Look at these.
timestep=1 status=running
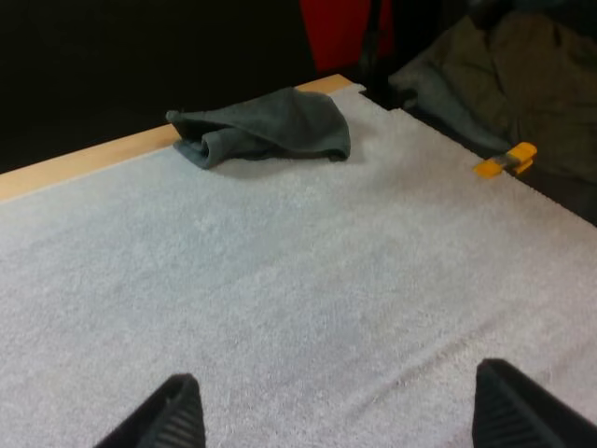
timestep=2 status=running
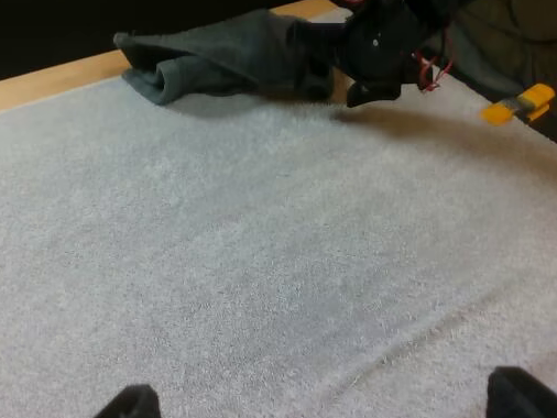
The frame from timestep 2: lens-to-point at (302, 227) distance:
57.0 cm
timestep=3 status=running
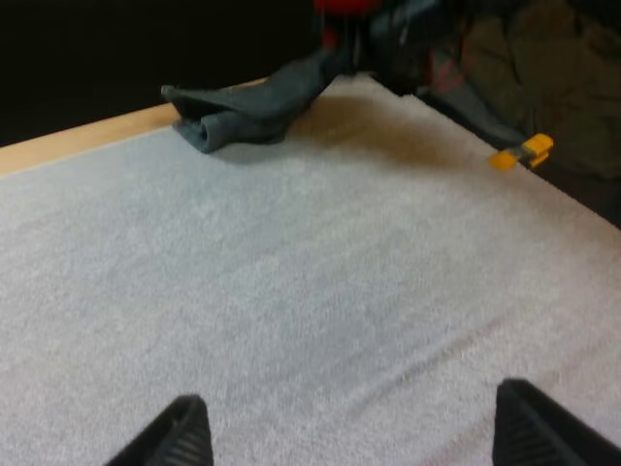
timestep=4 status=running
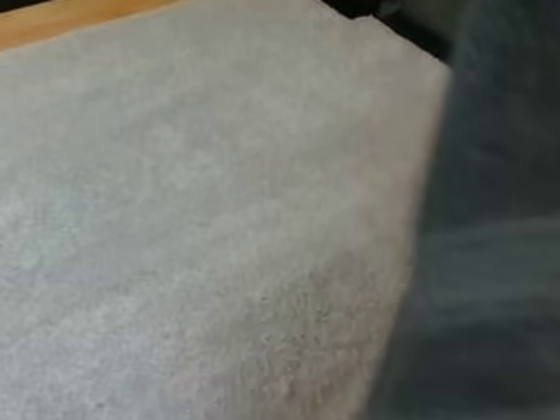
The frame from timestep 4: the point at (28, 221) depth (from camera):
48.7 cm
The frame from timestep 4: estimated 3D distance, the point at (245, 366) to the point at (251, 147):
15.6 cm
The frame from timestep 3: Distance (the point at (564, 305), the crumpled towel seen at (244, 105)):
35.6 cm
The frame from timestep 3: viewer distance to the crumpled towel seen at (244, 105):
59.6 cm
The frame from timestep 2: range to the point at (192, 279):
51.8 cm
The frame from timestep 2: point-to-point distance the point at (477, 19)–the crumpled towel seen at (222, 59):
43.9 cm
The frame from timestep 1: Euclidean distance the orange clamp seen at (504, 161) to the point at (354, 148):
18.1 cm
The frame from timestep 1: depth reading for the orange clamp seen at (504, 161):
68.7 cm
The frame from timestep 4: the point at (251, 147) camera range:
55.6 cm
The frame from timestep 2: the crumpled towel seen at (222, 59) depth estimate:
65.4 cm
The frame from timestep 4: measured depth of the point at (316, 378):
43.6 cm
